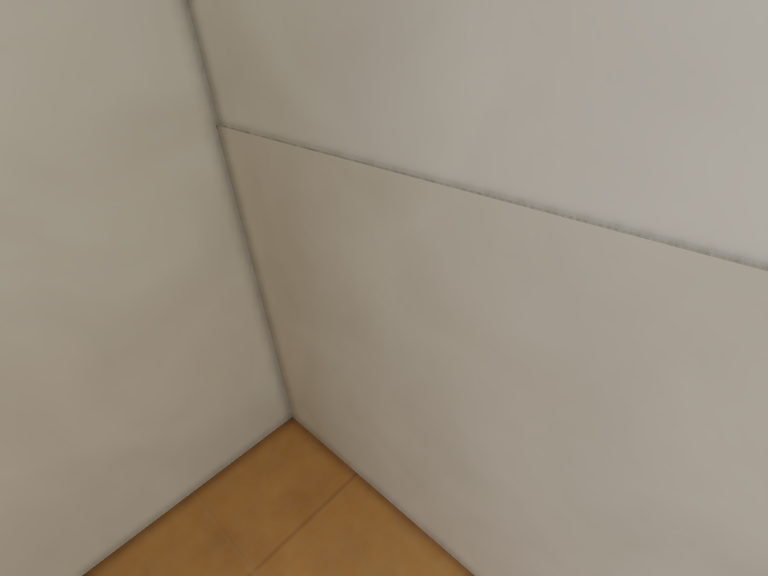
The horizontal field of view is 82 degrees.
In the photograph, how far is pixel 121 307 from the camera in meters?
1.04

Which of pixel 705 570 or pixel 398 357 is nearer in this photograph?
pixel 705 570

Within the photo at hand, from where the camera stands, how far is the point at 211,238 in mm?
1146

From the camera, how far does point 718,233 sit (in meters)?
0.44

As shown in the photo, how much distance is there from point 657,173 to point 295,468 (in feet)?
4.46

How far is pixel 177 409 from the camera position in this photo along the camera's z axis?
125.6 centimetres

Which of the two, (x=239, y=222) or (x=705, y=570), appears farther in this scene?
(x=239, y=222)

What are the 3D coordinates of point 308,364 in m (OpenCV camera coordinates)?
(-0.224, 0.227, 1.309)

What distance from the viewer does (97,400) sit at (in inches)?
42.39

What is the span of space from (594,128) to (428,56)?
23.8 cm

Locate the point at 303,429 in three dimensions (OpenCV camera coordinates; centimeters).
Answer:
(-29.0, 51.0, 158.7)

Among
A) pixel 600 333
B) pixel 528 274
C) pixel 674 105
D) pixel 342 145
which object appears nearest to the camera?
pixel 674 105

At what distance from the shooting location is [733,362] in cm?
48.0

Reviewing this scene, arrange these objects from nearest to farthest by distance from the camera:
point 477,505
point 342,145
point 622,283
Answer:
point 622,283 → point 342,145 → point 477,505

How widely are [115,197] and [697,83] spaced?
3.354 feet

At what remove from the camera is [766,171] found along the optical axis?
396 mm

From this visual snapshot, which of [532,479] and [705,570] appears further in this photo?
[532,479]

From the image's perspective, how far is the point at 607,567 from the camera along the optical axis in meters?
0.78

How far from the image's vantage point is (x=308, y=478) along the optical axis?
1.43 meters

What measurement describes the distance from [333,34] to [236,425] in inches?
47.64

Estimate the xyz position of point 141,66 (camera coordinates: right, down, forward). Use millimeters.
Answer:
(-494, -452, 898)

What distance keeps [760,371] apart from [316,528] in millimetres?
1190

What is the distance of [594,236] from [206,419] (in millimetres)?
1232
